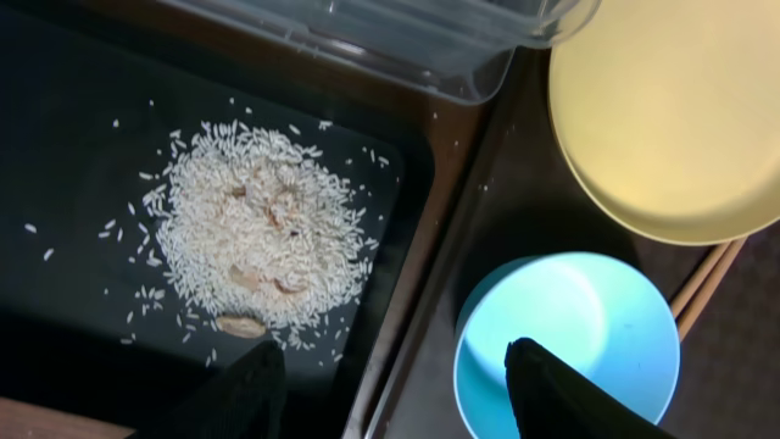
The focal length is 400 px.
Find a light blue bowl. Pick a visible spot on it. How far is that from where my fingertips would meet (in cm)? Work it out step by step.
Where the fingertips would meet: pixel (389, 360), depth ≈ 9.5 cm
Light blue bowl: pixel (575, 300), depth ≈ 24.2 cm
Ahead = object depth − fingertip depth = 24.2 − 9.5 = 14.7 cm
Right of the fingertips ≈ 11.3 cm
Down from the fingertips ≈ 1.6 cm
Straight-line distance = √(ahead² + right² + down²) = √(14.7² + 11.3² + 1.6²) = 18.6 cm
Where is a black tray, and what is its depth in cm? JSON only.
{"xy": [82, 78], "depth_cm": 20.8}
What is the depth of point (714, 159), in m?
0.24
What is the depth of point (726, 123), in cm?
23.9
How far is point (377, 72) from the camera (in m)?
0.22
